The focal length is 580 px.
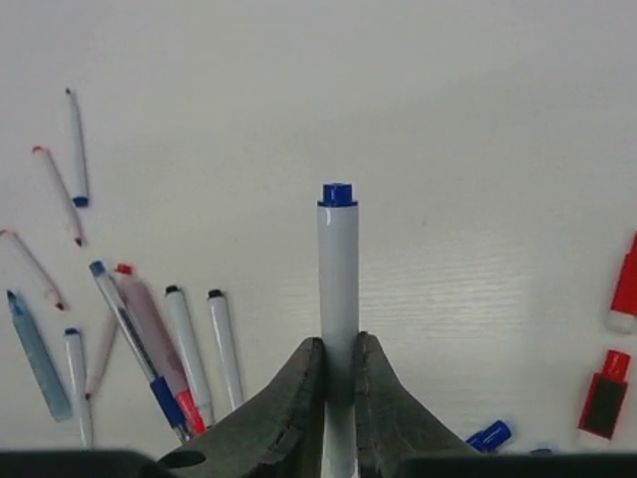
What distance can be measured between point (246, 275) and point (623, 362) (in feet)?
0.625

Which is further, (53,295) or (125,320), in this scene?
(53,295)

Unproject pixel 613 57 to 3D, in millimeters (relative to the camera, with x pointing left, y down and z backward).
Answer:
(-124, -77, -237)

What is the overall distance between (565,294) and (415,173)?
89 mm

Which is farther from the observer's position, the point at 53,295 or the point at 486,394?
the point at 53,295

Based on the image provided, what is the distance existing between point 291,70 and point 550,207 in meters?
0.160

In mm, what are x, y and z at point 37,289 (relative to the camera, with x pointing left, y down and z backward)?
(191, 35, -403)

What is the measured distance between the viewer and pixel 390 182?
0.922 ft

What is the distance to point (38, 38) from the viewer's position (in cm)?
44.4

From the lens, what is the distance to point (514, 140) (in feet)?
0.830

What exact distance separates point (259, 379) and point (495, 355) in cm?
12.5

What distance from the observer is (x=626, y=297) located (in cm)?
21.0

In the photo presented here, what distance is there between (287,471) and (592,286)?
190mm

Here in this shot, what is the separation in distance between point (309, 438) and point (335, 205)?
5.7 cm

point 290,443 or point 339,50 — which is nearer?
point 290,443

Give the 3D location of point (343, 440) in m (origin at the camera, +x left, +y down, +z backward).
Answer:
(-0.007, 0.053, -0.149)

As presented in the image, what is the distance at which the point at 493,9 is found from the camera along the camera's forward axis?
0.268 metres

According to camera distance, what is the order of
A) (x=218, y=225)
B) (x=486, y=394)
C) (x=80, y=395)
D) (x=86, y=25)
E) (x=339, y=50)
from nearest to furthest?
(x=486, y=394), (x=339, y=50), (x=218, y=225), (x=80, y=395), (x=86, y=25)

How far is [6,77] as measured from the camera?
457 mm

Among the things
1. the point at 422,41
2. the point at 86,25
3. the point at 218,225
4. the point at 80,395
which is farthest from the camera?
the point at 86,25

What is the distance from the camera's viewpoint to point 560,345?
0.229m

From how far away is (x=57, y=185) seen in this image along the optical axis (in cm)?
40.6

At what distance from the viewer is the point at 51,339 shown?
38.9 centimetres
